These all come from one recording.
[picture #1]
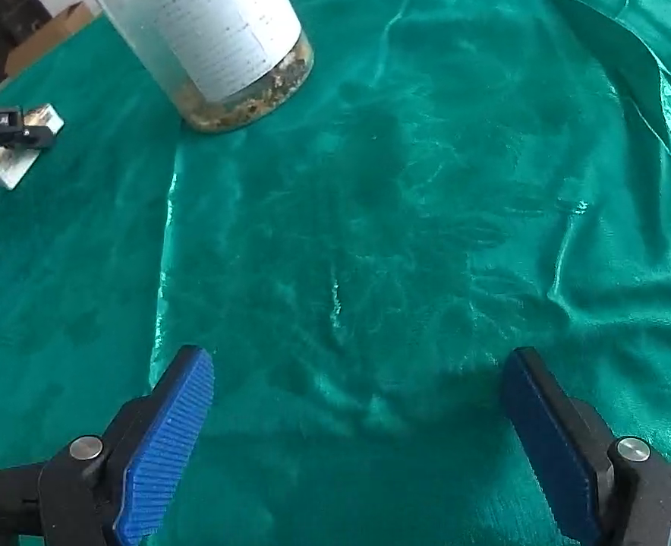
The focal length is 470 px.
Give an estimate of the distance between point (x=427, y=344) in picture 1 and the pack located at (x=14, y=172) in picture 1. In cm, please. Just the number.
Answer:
33.3
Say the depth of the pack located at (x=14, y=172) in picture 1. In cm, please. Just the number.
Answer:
29.3
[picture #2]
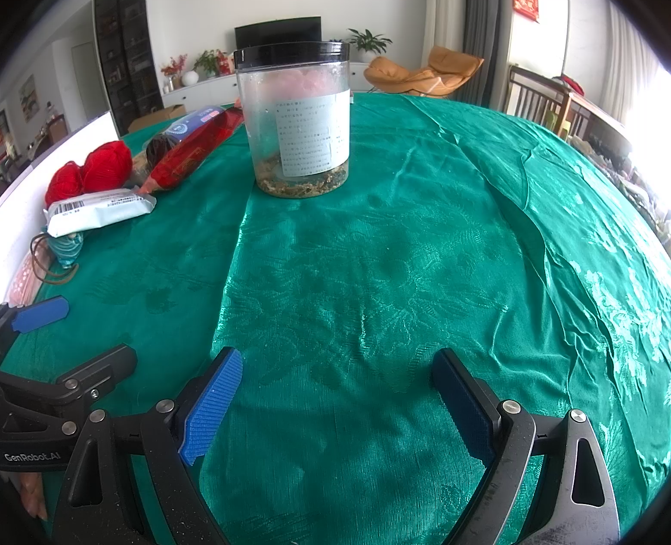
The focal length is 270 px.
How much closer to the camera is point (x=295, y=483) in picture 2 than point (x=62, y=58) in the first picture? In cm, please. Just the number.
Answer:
37.3
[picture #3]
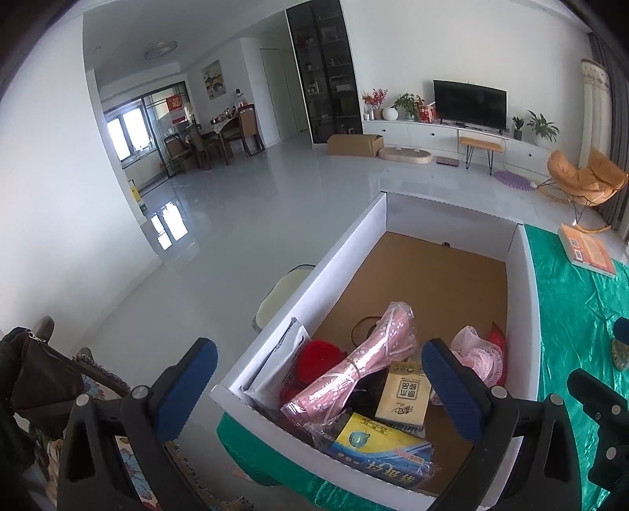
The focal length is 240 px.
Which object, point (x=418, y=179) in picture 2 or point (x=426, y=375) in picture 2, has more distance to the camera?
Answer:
point (x=418, y=179) in picture 2
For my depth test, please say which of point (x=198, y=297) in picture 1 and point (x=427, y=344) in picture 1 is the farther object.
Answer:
point (x=198, y=297) in picture 1
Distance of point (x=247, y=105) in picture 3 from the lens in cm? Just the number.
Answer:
297.1
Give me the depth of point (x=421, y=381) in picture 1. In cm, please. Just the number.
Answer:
11.8
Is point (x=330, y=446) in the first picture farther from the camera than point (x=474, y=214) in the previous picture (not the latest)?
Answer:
no
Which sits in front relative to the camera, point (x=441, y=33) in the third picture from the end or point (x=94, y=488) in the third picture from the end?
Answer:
point (x=94, y=488) in the third picture from the end
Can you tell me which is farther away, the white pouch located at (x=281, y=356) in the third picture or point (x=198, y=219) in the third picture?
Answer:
point (x=198, y=219) in the third picture
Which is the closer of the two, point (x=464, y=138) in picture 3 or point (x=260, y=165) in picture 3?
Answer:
point (x=464, y=138) in picture 3
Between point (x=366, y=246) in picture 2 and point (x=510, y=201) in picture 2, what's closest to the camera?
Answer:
point (x=366, y=246) in picture 2
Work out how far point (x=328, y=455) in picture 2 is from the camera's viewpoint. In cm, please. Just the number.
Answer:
8.1
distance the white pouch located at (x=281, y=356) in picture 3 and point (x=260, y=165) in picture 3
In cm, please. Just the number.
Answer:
311.3
